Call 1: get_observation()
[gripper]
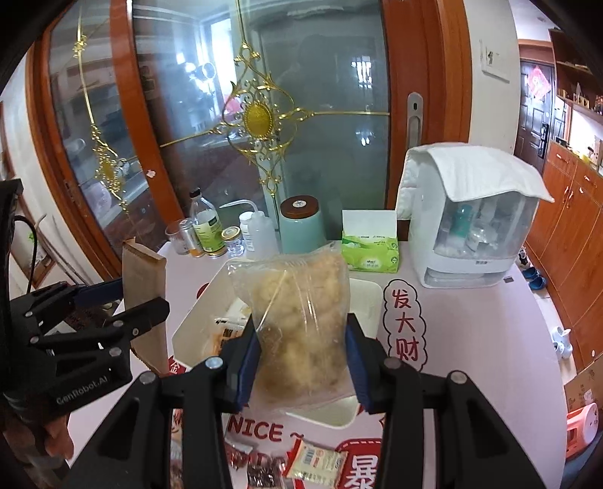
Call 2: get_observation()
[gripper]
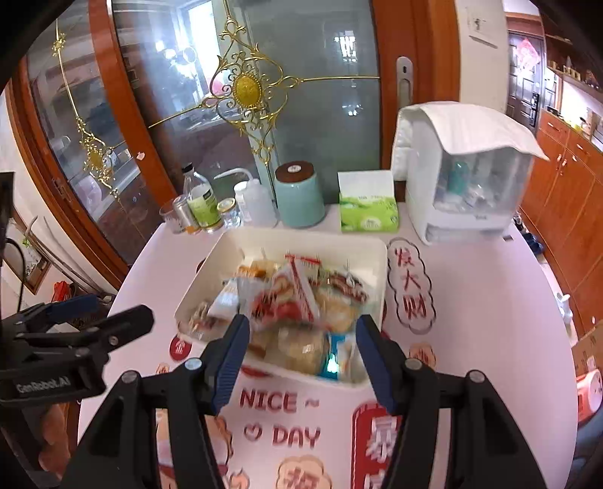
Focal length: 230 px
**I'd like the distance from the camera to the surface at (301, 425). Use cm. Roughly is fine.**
Maybe 27 centimeters.

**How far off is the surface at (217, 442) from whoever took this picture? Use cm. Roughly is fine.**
It's roughly 26 centimeters from the lens.

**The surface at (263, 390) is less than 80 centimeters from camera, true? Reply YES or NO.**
YES

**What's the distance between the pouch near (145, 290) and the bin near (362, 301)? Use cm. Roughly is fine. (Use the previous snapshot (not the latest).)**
It comes to 36 centimeters.

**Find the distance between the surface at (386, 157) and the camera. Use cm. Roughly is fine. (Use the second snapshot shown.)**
Depth: 50 centimeters.

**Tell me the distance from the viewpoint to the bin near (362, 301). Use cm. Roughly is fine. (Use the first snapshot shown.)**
The depth is 41 centimeters.

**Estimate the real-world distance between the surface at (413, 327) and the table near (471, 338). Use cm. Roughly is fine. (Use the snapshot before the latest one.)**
Approximately 13 centimeters.

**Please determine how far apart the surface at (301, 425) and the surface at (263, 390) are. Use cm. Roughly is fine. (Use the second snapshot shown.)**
Looks like 8 centimeters.

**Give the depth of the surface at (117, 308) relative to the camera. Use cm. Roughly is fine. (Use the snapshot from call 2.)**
It's 47 centimeters away.

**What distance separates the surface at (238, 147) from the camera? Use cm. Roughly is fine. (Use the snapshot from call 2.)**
The depth is 51 centimeters.

